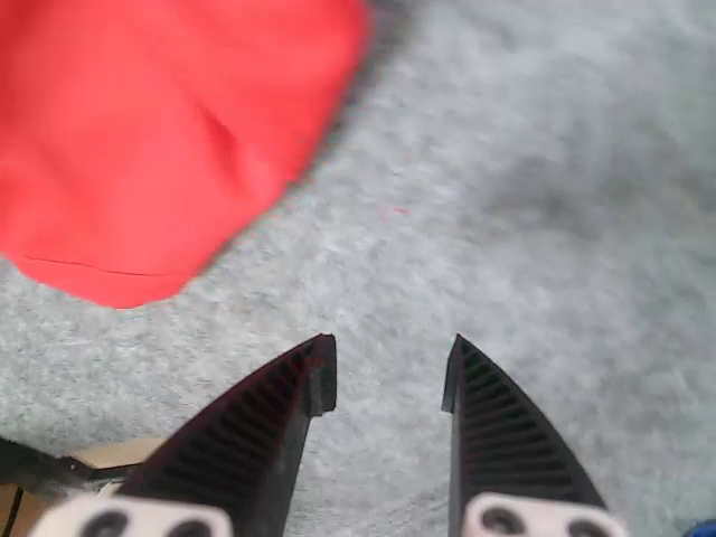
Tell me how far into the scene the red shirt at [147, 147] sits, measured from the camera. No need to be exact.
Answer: It's about 6 in away.
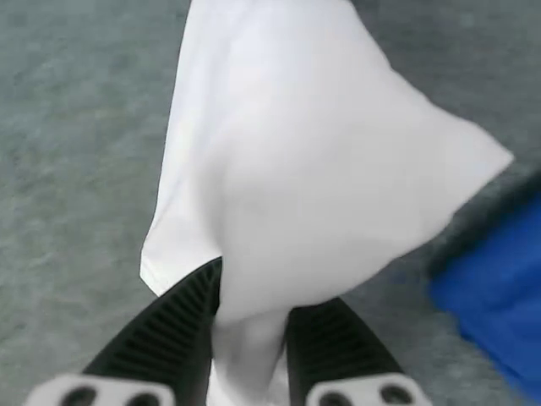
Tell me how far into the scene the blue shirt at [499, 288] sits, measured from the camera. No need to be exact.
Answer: It's about 8 in away.
